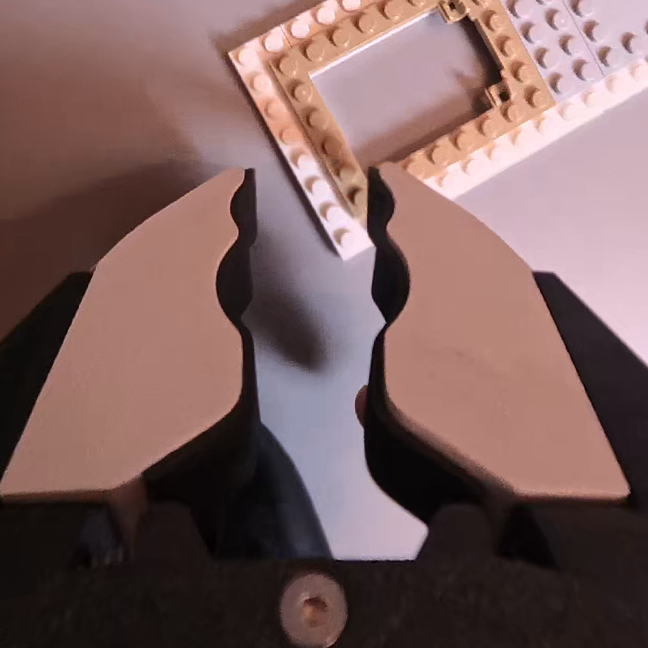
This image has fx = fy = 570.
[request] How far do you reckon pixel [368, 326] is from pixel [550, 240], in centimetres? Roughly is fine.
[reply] 6
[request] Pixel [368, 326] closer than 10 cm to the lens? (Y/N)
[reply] N
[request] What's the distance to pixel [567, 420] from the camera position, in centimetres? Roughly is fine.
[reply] 7
